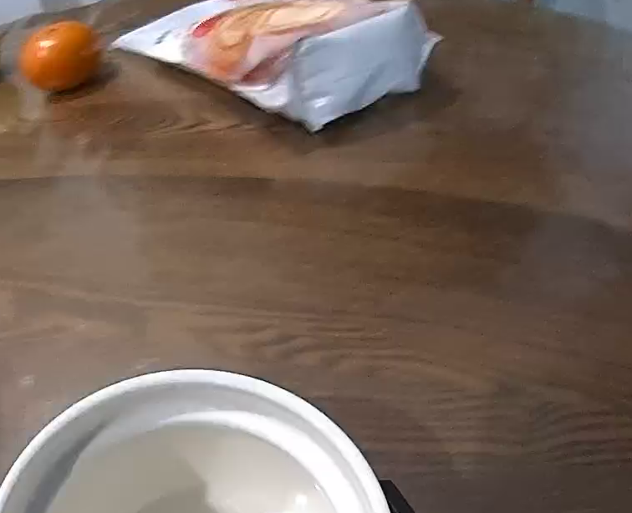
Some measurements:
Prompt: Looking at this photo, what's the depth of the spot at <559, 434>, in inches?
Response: about 6.3 inches

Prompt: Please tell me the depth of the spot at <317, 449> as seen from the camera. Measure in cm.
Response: about 10.6 centimetres

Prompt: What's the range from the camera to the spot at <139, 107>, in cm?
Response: about 31.1 centimetres

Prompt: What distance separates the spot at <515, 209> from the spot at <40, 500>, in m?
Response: about 0.227 metres

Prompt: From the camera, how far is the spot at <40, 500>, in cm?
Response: about 9.1 centimetres

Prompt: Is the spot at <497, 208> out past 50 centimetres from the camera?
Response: no

